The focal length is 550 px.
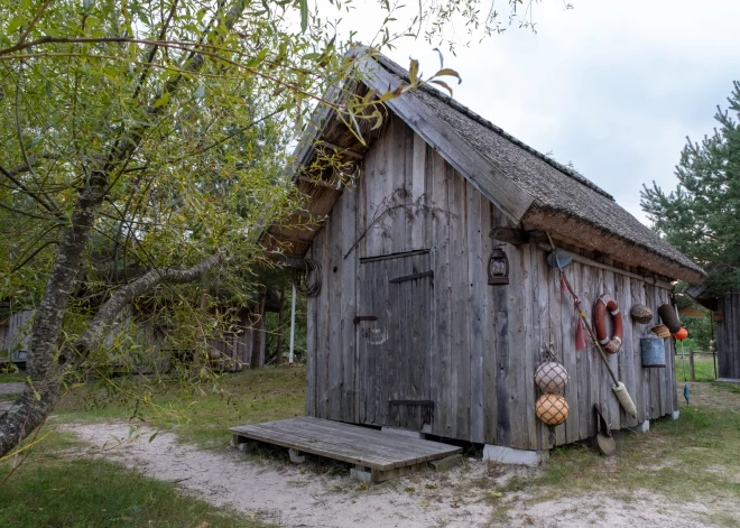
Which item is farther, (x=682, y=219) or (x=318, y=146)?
(x=682, y=219)

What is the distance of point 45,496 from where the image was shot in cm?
386

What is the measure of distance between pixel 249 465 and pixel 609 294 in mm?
4470

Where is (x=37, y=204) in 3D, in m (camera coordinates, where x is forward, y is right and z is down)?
(3.13, -1.88, -0.34)

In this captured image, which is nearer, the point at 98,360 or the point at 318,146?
the point at 98,360

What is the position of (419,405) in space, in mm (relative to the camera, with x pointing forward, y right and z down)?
(5848, 527, 1491)

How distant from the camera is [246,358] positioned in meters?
17.8

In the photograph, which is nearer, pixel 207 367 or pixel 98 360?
pixel 98 360

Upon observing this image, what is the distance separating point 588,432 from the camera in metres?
5.84

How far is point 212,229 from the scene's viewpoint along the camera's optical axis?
3383 millimetres

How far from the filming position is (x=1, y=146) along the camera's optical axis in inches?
119

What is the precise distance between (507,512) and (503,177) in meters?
2.65

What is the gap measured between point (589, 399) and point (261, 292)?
34.6 feet

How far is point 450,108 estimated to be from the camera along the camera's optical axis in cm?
690

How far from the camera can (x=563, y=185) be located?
23.1ft

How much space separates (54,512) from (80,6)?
9.79 feet

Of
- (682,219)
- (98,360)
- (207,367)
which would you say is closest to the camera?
(98,360)

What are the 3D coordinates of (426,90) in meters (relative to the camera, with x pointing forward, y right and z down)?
(6.92, 0.71, -2.17)

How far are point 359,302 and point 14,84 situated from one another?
4421 millimetres

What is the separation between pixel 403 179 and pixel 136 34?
12.8 ft

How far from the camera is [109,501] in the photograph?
3830mm

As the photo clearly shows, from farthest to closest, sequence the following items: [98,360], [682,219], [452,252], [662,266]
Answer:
[682,219]
[662,266]
[452,252]
[98,360]

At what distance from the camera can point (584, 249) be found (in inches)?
241
